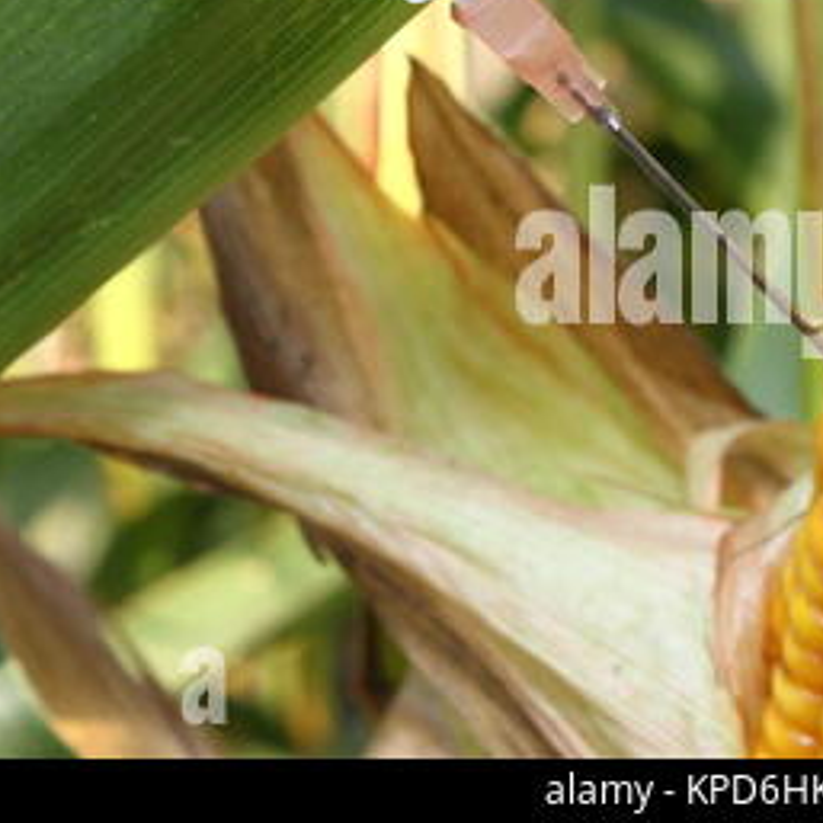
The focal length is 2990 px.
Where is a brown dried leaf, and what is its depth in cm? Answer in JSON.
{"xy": [414, 334], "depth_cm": 34.2}
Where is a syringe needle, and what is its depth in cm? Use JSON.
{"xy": [587, 97], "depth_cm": 27.9}
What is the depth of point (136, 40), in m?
0.268
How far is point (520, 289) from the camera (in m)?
0.343
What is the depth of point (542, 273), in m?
0.342
